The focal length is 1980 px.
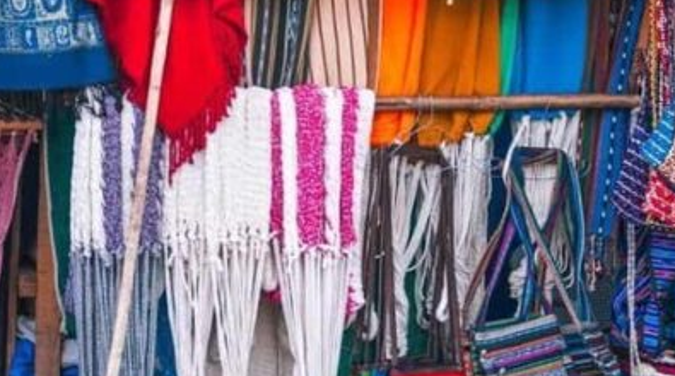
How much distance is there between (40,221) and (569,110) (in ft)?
5.56

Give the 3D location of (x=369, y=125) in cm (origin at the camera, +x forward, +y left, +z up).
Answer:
(604, -10, 19)

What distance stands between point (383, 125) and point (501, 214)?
50 cm

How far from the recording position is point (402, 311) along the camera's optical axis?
6155 millimetres

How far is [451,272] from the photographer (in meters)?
6.13

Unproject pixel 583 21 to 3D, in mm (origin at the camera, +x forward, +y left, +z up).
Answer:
(6242, -780, 528)

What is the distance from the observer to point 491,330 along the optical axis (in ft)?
19.9

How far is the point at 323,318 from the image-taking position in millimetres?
5967

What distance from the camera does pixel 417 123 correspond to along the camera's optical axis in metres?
6.22

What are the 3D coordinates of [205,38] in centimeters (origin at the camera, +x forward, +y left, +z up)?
(588, 39, 44)

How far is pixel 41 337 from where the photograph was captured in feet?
19.8

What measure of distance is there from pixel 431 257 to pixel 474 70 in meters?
0.60

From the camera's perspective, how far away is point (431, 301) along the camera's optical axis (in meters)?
6.15

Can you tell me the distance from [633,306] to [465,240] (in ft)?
1.91

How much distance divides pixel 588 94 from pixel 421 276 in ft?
2.58

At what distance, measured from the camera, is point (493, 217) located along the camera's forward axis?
6348 mm

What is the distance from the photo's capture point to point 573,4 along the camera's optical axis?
6216 millimetres

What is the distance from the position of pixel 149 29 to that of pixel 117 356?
3.37 ft
